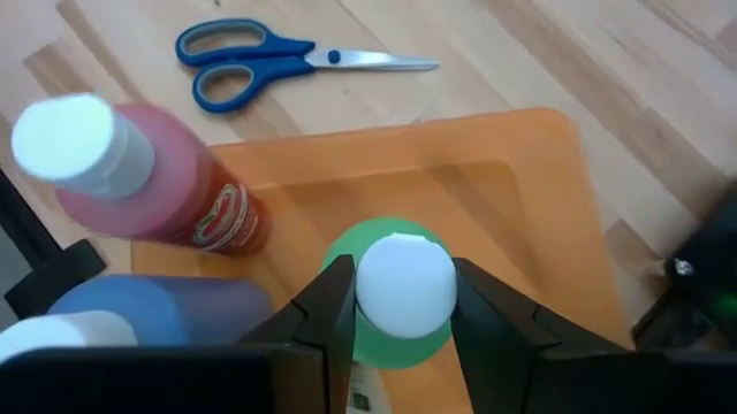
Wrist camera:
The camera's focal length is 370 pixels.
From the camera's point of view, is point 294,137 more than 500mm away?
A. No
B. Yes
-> A
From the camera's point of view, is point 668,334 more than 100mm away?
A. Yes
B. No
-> A
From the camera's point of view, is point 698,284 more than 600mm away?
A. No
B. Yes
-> A
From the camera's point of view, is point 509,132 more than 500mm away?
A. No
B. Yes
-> A
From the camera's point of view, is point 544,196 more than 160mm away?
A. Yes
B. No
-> A
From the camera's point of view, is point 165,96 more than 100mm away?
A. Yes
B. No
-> A
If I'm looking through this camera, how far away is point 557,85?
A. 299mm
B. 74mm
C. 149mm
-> A
